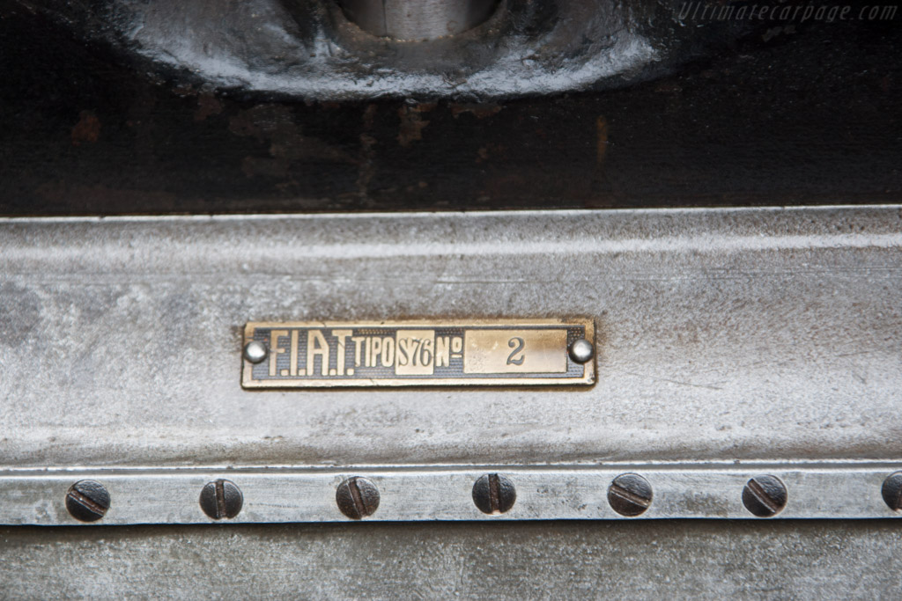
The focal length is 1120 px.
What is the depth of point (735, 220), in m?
0.26
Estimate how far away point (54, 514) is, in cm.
24.9
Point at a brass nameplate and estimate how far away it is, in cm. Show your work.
Position in the image: (417, 354)
Edge pixels: (245, 354), (591, 351)
Apparent span = √((591 − 245)² + (354 − 351)²) = 346 px
True span ≈ 7.9 cm
Distance from the camera = focal length × true span / apparent span = 1120 × 7.9 / 346 = 25.6 cm
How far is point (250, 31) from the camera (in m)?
0.24
